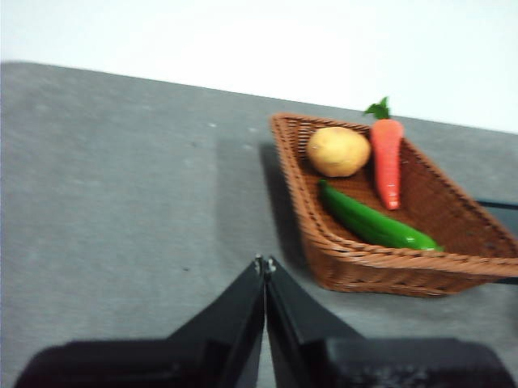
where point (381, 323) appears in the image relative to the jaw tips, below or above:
below
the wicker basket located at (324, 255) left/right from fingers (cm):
right by 4
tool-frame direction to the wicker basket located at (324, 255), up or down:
down
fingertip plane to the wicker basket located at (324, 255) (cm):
13
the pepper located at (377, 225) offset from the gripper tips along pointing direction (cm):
21
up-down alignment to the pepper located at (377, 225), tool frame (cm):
down by 8
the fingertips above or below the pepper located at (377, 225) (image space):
below
